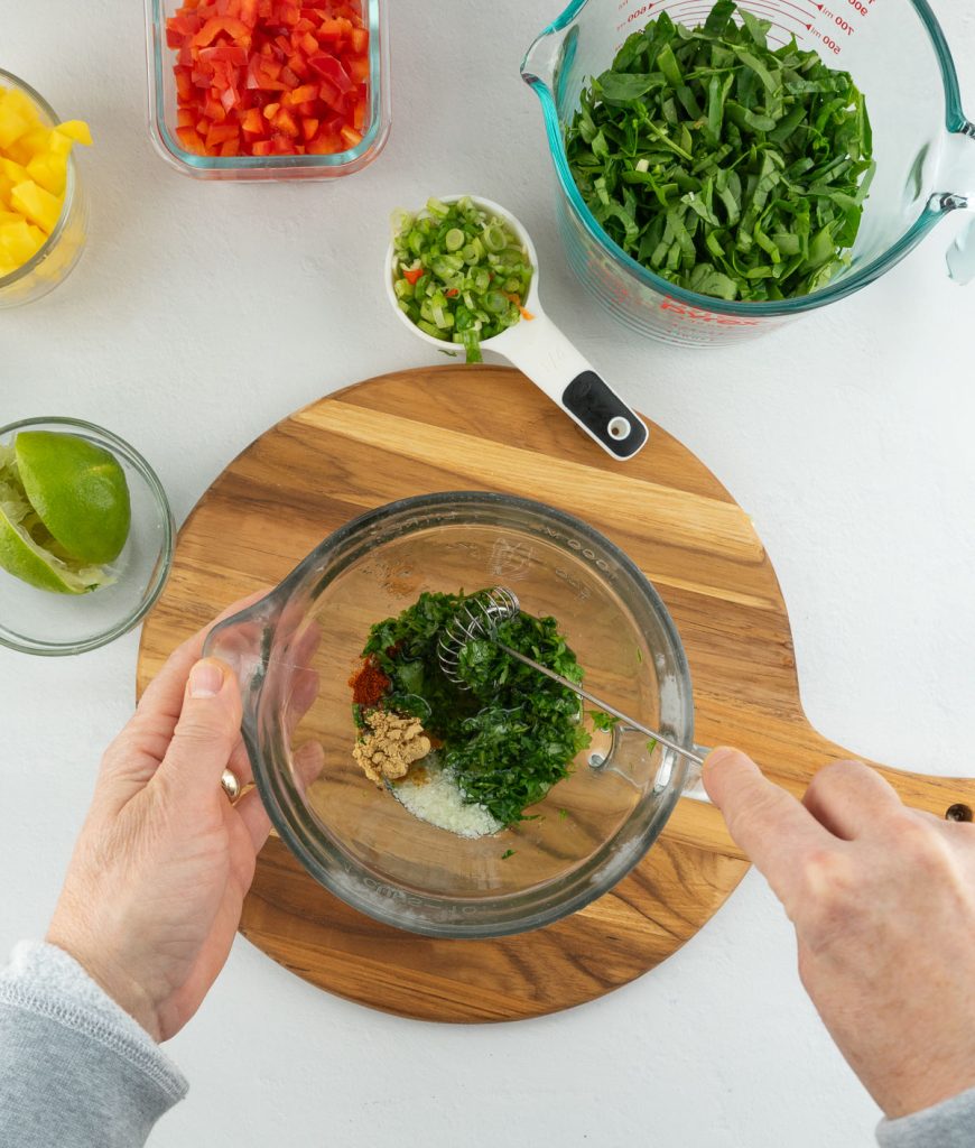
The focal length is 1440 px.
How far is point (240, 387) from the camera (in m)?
0.60
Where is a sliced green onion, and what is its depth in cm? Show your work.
Position in the image: (458, 272)
Endpoints: (424, 213), (497, 333)
Span in the image = sqrt((497 - 424)**2 + (333 - 213)**2) = 140 px
Physical span ~ 5.5 cm
Distance from the camera = focal length * physical span / span in the image = 1440 * 5.5 / 140 = 56.6 cm
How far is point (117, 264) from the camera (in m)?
0.61
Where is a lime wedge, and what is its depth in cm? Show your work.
Position in the image: (75, 493)
Endpoints: (29, 431), (118, 555)
Span in the image = sqrt((118 - 29)**2 + (555 - 431)**2) = 153 px
Physical span ~ 5.8 cm
Distance from the camera = focal length * physical span / span in the image = 1440 * 5.8 / 153 = 54.6 cm
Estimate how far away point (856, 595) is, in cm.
61.2
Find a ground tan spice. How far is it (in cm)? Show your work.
Position in the image: (390, 746)
Endpoints: (363, 771), (418, 718)
Span in the image = sqrt((418 - 363)**2 + (771 - 718)**2) = 76 px
Physical span ~ 2.7 cm
Distance from the camera = focal length * physical span / span in the image = 1440 * 2.7 / 76 = 51.2 cm
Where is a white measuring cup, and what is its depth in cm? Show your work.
Position in the image: (546, 355)
Endpoints: (390, 243), (638, 450)
Span in the image = sqrt((638 - 390)**2 + (450 - 243)**2) = 323 px
Physical span ~ 12.4 cm
Distance from the camera = focal length * physical span / span in the image = 1440 * 12.4 / 323 = 55.3 cm
